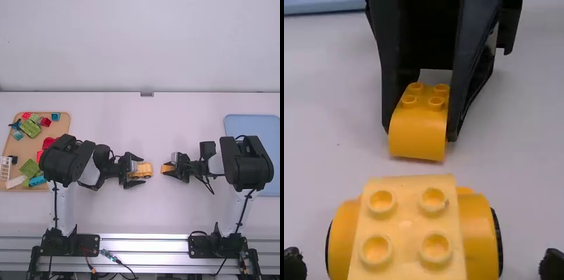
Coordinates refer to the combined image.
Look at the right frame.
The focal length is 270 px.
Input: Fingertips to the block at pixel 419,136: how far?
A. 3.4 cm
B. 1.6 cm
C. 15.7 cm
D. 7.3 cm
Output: D
